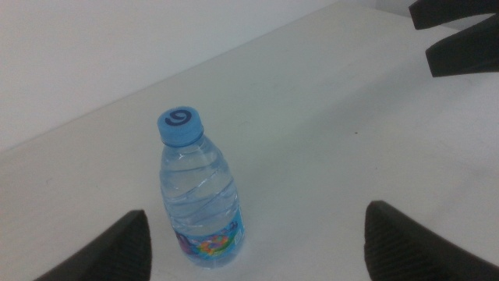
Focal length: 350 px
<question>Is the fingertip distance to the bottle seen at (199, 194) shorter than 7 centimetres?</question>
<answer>no</answer>
